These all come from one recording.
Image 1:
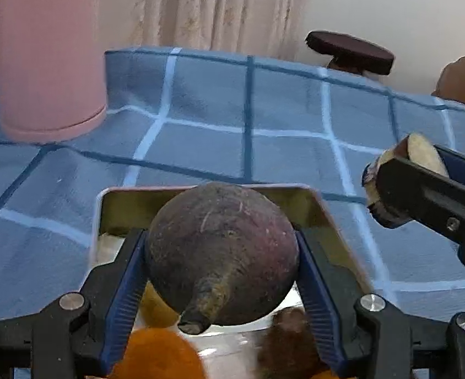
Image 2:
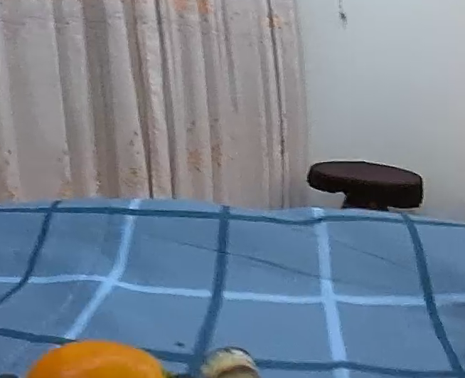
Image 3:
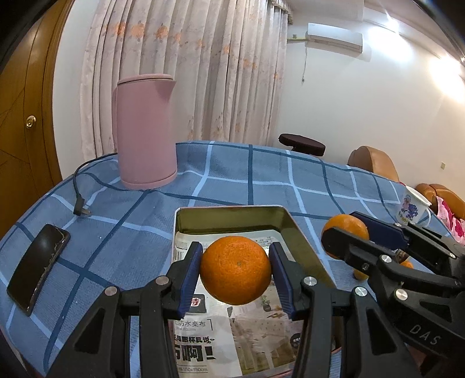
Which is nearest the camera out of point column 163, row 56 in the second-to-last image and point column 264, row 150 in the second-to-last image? When point column 163, row 56 in the second-to-last image and point column 264, row 150 in the second-to-last image are compared by distance to the camera, the closer is point column 163, row 56 in the second-to-last image.
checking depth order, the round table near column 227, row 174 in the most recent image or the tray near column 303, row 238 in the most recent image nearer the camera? Comparing the round table near column 227, row 174 in the most recent image with the tray near column 303, row 238 in the most recent image, the nearer to the camera is the tray.
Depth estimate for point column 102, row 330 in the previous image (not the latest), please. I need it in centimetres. The estimated depth of point column 102, row 330 in the previous image (not the latest) from the camera is 32.1 centimeters.
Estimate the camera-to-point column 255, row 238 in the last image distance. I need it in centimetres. The range from the camera to point column 255, row 238 in the last image is 24.8 centimeters.
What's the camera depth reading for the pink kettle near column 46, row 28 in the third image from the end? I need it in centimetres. Looking through the camera, the pink kettle near column 46, row 28 in the third image from the end is about 25.3 centimeters away.
